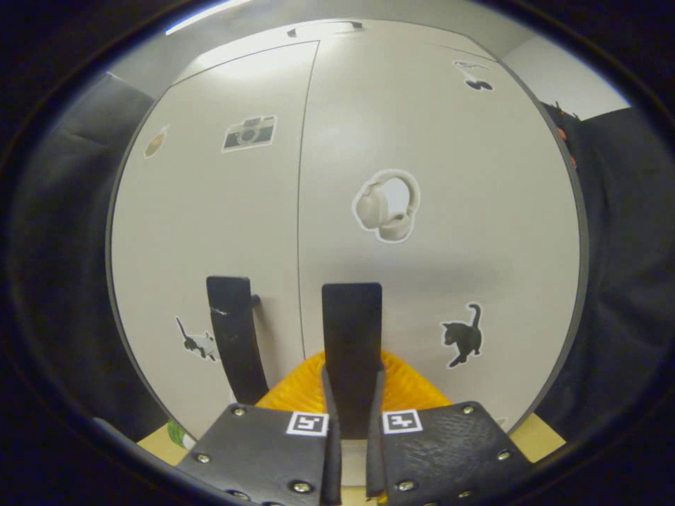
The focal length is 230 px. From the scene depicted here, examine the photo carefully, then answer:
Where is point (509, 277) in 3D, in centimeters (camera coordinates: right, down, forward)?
(12.8, 2.0, 13.1)

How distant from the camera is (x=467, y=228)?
0.444 ft

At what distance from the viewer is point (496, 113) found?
0.428 ft

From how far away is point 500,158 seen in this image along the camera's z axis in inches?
5.16

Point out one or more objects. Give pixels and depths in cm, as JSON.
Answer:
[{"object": "black cat sticker", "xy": [463, 335], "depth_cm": 13.5}]

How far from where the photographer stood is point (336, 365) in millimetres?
112

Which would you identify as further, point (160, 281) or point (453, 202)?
point (160, 281)

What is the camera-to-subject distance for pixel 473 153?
0.441 ft

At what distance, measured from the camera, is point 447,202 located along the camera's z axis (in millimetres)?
137

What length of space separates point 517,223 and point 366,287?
0.132 metres

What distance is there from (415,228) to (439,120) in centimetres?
10.8

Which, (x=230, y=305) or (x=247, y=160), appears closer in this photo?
(x=230, y=305)

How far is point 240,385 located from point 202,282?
3.77 inches

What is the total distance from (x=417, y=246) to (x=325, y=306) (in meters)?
0.074

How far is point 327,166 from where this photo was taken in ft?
0.485

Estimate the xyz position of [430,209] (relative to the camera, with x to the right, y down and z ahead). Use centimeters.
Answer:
(6.2, -3.3, 13.9)

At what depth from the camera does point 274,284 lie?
152 mm
